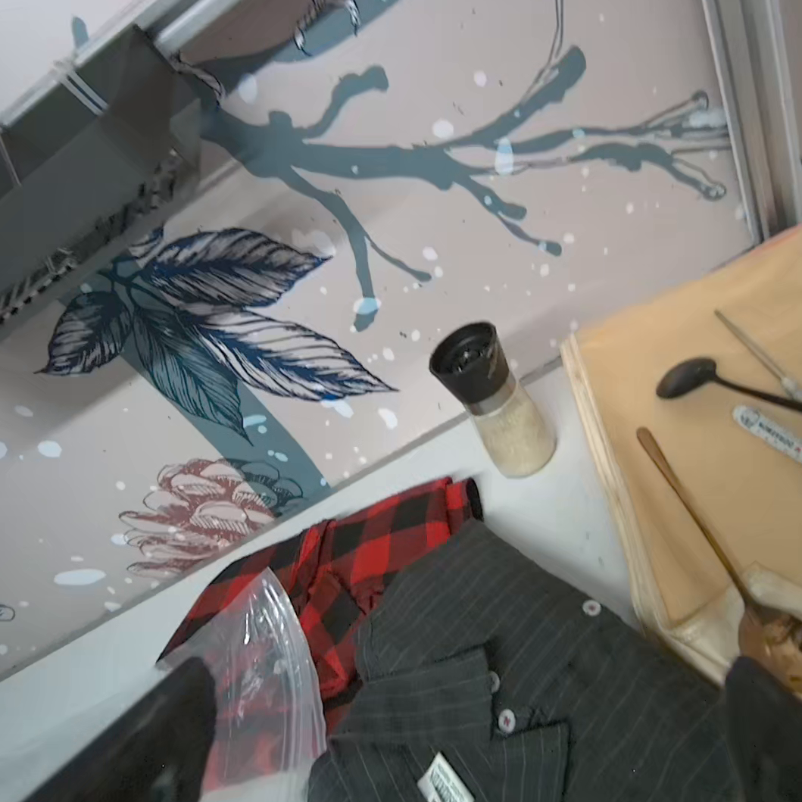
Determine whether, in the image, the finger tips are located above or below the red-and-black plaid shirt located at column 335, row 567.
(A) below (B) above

A

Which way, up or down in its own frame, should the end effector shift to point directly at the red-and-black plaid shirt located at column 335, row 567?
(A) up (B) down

B

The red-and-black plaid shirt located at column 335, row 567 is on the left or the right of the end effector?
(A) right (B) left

B

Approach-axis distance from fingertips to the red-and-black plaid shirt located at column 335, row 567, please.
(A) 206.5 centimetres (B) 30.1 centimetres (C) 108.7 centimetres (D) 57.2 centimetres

B

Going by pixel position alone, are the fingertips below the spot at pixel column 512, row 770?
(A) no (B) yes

A

